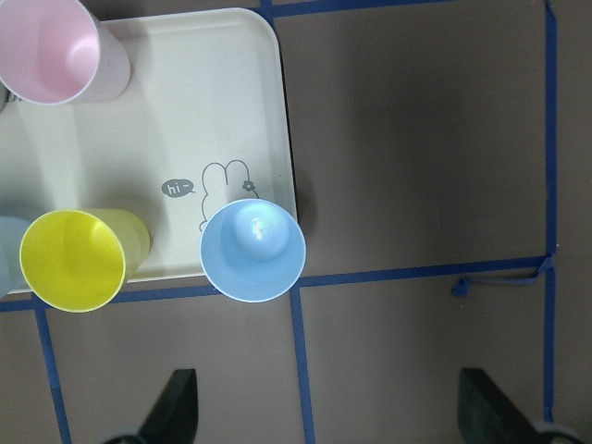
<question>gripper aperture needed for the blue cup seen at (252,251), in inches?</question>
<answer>That'd be about 3.0 inches.</answer>
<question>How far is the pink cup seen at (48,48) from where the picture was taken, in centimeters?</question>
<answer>About 31.6 centimeters from the camera.</answer>
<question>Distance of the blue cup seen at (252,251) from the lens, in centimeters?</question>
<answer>37.0 centimeters, roughly.</answer>
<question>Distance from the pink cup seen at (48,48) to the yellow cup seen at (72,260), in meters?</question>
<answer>roughly 0.163 meters</answer>
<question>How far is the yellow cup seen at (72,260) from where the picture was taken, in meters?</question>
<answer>Approximately 0.348 meters.</answer>
